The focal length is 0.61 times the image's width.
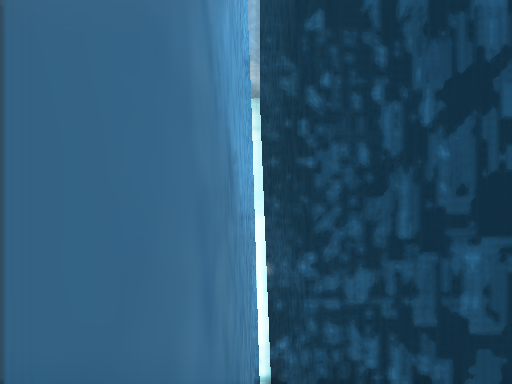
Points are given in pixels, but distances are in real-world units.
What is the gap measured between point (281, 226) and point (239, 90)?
665mm

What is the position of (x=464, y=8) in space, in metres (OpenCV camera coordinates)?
(0.079, -0.070, 0.121)

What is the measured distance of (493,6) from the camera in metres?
0.107

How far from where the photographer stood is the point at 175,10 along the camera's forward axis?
79mm

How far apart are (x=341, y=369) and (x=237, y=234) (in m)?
0.177

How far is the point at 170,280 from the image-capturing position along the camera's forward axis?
6.7 cm

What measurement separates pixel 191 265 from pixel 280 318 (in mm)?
1266

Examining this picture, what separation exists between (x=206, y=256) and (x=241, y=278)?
0.243m

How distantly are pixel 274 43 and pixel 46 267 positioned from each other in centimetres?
120.6

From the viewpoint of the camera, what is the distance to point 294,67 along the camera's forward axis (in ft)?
2.001

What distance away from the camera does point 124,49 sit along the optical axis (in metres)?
0.047

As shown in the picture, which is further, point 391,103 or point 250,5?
point 250,5

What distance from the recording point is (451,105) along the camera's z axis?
131 millimetres

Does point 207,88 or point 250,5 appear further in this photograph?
point 250,5

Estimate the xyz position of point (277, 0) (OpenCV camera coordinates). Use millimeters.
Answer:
(63, -562, 937)

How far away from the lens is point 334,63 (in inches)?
12.37

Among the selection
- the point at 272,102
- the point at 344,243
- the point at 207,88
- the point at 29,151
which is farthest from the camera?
the point at 272,102

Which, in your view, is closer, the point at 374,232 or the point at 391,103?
the point at 391,103

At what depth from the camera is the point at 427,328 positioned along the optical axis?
155mm

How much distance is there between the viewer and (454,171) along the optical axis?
131mm

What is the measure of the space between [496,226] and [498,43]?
61 millimetres

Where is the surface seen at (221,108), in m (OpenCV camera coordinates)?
(-0.020, -0.049, 0.187)

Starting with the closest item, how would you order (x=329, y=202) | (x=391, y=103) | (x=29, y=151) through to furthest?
1. (x=29, y=151)
2. (x=391, y=103)
3. (x=329, y=202)
